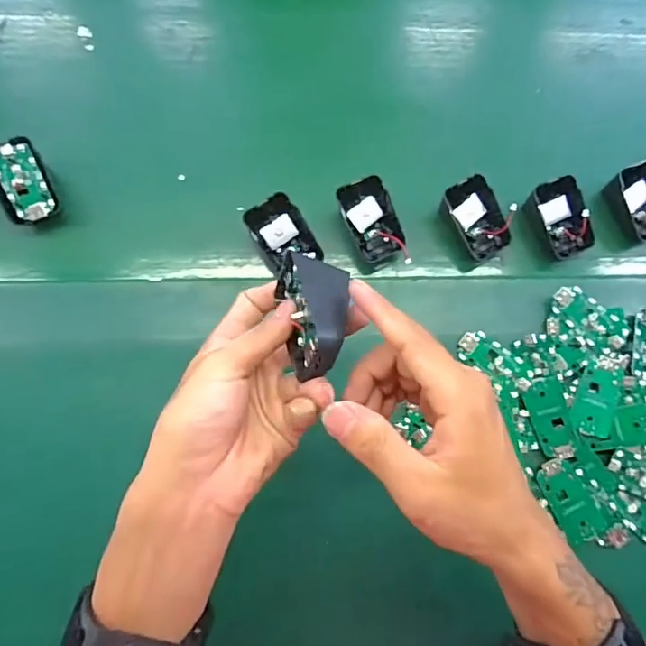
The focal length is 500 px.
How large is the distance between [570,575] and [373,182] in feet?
1.027

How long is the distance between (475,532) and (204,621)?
0.530 ft

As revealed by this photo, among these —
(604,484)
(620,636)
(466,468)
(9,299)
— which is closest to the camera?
(466,468)

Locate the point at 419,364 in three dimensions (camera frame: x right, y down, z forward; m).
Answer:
(0.048, 0.019, 0.243)

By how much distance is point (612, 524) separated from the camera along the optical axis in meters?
0.392

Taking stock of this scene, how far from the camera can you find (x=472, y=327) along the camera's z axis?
0.422 meters

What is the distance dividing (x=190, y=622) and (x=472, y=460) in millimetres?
178

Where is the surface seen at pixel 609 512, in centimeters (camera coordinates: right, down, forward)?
(22.9, 14.9, 39.3)

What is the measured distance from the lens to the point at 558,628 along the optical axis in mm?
266

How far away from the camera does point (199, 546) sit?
10.70 inches

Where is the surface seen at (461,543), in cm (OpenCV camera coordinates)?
(6.8, 10.5, 24.4)

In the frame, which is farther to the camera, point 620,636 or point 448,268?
point 448,268

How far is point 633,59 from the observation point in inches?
19.69

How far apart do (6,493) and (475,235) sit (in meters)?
0.505

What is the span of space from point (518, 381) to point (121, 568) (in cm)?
30.4

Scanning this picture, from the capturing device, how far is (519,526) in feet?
0.810

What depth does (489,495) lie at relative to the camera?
24.0 centimetres

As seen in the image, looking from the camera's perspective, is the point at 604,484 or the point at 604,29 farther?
the point at 604,29

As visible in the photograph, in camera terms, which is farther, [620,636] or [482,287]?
[482,287]

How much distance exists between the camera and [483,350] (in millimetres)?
415

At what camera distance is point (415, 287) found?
429 millimetres

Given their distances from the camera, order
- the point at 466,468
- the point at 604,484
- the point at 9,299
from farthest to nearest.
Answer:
the point at 9,299, the point at 604,484, the point at 466,468

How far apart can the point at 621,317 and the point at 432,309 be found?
156 millimetres
